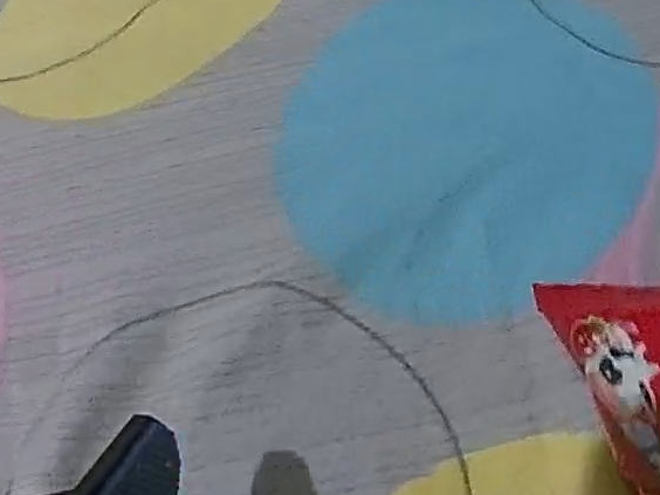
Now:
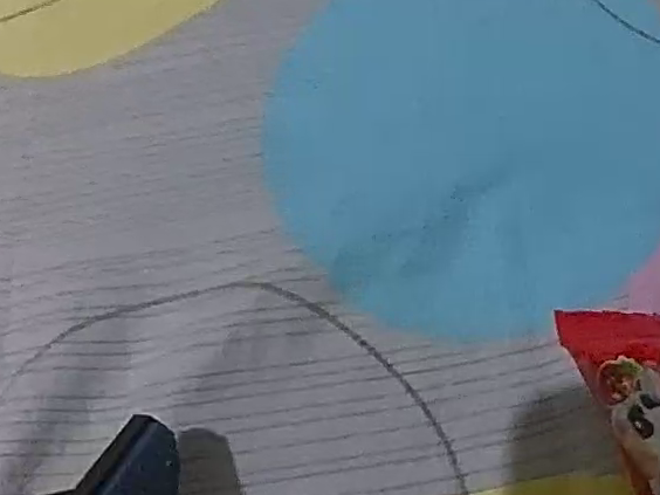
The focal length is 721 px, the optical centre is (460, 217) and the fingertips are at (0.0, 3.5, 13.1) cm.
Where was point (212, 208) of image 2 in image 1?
[234, 222]
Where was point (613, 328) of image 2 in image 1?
[585, 297]
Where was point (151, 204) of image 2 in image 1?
[182, 221]
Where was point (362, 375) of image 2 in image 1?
[366, 356]
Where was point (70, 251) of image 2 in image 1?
[113, 264]
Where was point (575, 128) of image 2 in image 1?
[547, 135]
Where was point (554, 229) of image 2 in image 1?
[530, 222]
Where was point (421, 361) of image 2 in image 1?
[417, 342]
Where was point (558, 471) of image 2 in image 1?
[541, 430]
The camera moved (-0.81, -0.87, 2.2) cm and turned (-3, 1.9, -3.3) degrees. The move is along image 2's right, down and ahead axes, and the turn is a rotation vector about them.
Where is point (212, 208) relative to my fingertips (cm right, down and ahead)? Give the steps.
Same point in image 1: (234, 222)
Lens distortion: small
Without the rotation = (234, 222) rotated by (3, -1.9, 3.3) degrees = (208, 170)
Shift in y = 170 - 208 = -38 px
Pixels from centre = 170 - 217 = -47 px
Depth = (focal length * move down - pixels from centre * move ahead) / shift = (721 * (-0.87) - (-47) * 2.2) / (-38) = (-627.27 - (-103.4)) / (-38) = -523.87 / (-38) = 13.8 cm
Right of the camera ~ -5.0 cm
Down from the camera ~ -0.2 cm
Offset = (right, down, depth) - fingertips = (-5.0, -0.2, 13.8) - (0.0, 3.5, 13.1) = (-5.0, -3.7, 0.7) cm
Between the fingers? no
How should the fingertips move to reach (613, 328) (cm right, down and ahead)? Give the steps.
Same point in image 1: (585, 297)
Lens distortion: small
Without the rotation = (585, 297) rotated by (3, -1.9, 3.3) degrees = (556, 265)
Shift in y = 265 - 328 = -63 px
Pixels from centre = 265 - 217 = 48 px
Depth = (focal length * move down - pixels from centre * move ahead) / shift = (721 * (-0.87) - 48 * 2.2) / (-63) = (-627.27 - 105.6) / (-63) = -732.87 / (-63) = 11.6 cm
Right of the camera = (x - centre x) * depth / focal length = (613 - 460) * 11.6 / 721 = 2.5 cm
Down from the camera = (y - centre y) * depth / focal length = (328 - 217) * 11.6 / 721 = 1.8 cm
Offset = (right, down, depth) - fingertips = (2.5, 1.8, 11.6) - (0.0, 3.5, 13.1) = (2.5, -1.7, -1.5) cm
Between the fingers? no
